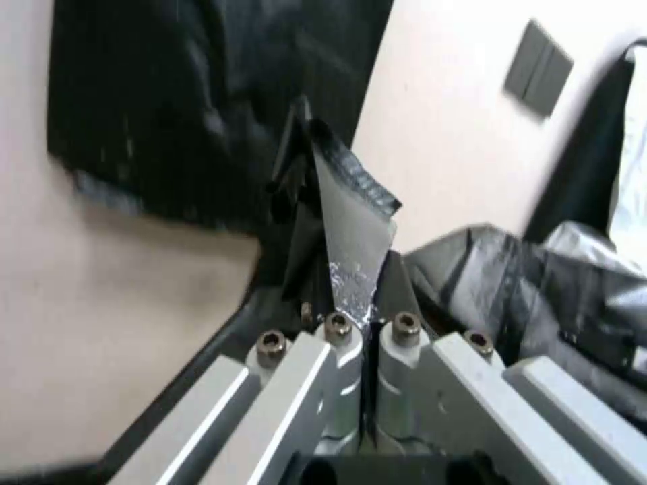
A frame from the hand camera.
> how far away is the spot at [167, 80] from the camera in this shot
I'd estimate 306 millimeters.
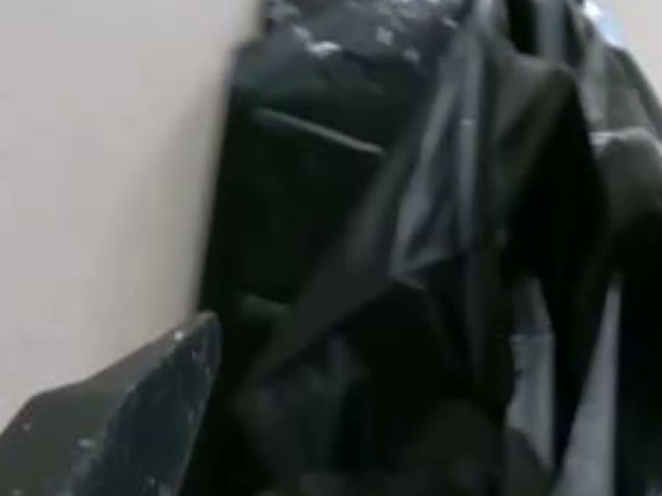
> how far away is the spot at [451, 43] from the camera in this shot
I'd estimate 354 millimeters.
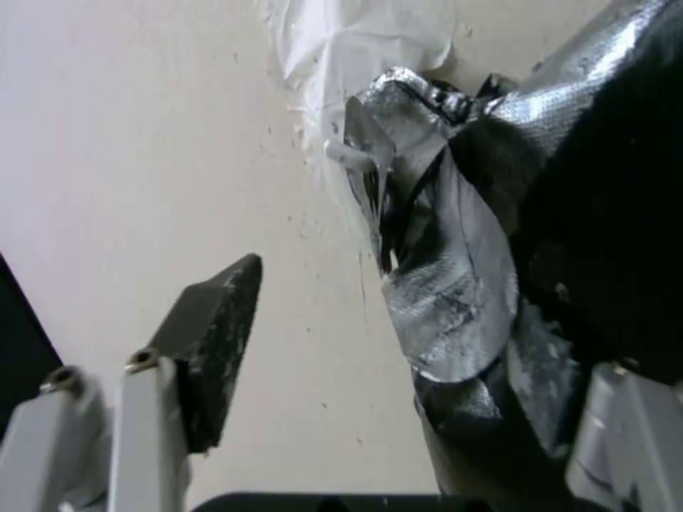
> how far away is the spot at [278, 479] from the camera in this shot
I'd estimate 382 millimeters.
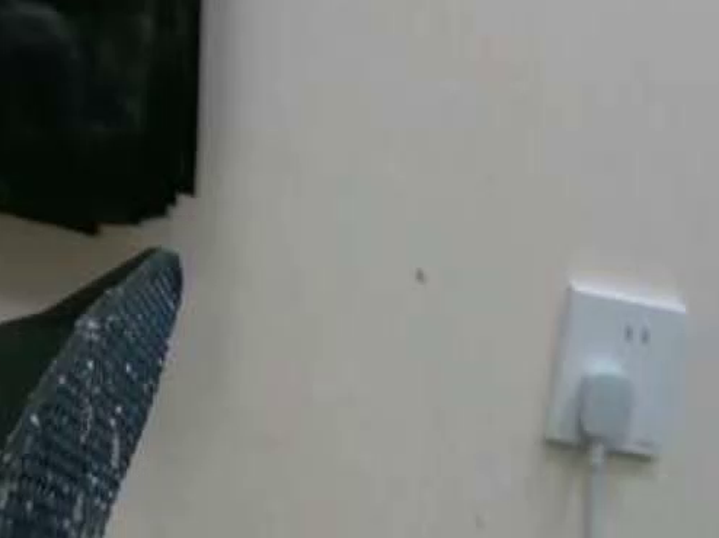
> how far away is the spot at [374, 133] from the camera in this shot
I'd estimate 444 millimeters.
